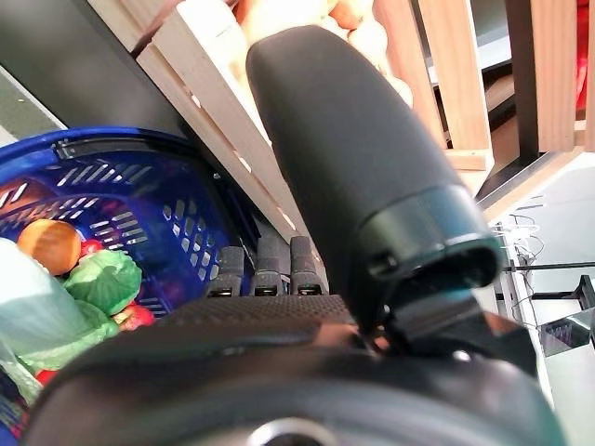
Looking at point column 541, row 147 and point column 554, row 66, the one further back is point column 541, row 147.
Between point column 561, row 240 and point column 591, row 93, the one more in the foreground is point column 591, row 93.
In this image, the depth of point column 38, row 221 is roughly 38.5 centimetres.
The distance between the lens and point column 118, row 49 is 27.2 centimetres.
The direct distance between point column 554, row 66 and point column 118, row 49 works out to 54.2 centimetres.
The range from the camera to point column 167, row 38 is 19.7 centimetres.
From point column 561, row 240 to point column 591, row 93 it is 194.8 centimetres.
